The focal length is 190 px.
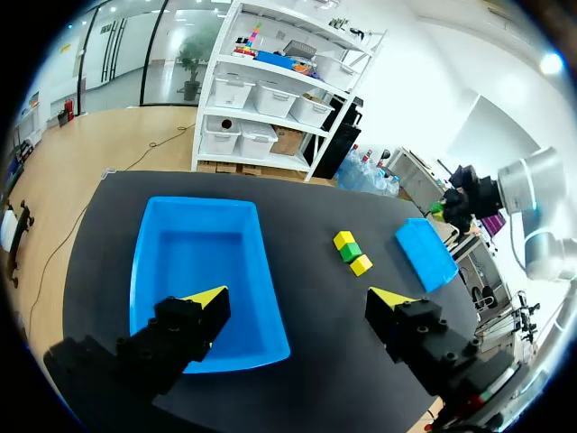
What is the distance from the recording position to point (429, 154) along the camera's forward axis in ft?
8.44

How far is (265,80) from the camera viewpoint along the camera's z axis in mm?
1369

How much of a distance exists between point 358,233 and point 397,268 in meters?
0.15

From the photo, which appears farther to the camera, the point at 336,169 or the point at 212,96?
the point at 336,169

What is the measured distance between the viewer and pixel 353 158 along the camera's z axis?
192.9cm

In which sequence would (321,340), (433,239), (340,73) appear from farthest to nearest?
(340,73), (433,239), (321,340)

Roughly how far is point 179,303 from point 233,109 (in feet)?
4.73

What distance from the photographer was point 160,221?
0.817 feet

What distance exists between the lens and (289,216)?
41.4 cm

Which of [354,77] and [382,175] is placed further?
[382,175]

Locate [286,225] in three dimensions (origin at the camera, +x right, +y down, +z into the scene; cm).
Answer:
(-2.3, 1.1, 39.3)

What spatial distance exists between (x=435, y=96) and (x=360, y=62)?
5.325 feet

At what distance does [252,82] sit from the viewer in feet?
3.59

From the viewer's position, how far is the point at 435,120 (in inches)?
82.94

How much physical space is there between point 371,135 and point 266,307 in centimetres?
247.9

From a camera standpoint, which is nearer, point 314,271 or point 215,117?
point 314,271

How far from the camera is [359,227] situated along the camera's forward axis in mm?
492

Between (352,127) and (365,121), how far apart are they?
49.2 centimetres

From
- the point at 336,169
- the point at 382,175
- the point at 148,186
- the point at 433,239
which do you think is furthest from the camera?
the point at 336,169

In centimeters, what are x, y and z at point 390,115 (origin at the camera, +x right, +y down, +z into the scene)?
(120.8, -136.4, 196.6)

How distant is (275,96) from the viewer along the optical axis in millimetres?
1178

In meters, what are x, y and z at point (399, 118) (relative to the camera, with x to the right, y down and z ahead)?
(1.385, -1.378, 2.028)

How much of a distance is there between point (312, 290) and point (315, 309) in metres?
0.04
